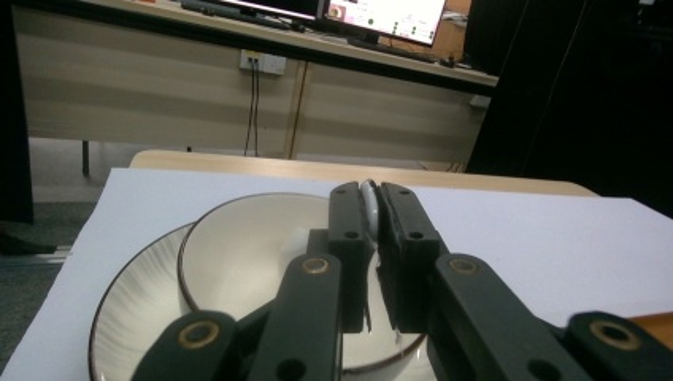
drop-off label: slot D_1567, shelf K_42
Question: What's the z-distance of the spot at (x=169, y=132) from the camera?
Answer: 1.3 m

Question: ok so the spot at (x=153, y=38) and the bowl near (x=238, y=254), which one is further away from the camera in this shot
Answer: The spot at (x=153, y=38)

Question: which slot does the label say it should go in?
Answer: slot D_1567

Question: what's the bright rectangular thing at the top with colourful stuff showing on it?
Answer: it's a computer monitor that's switched on.

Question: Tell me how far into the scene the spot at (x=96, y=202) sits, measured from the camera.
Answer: 1.3 m

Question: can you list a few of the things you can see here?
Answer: gripper jaws, cream dishes, white sheet, desk, screens, cables

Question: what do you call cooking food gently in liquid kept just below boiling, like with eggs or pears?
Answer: poaching

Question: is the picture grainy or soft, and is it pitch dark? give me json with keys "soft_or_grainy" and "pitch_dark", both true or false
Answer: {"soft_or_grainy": true, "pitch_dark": false}

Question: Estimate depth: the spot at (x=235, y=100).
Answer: 1.3 m

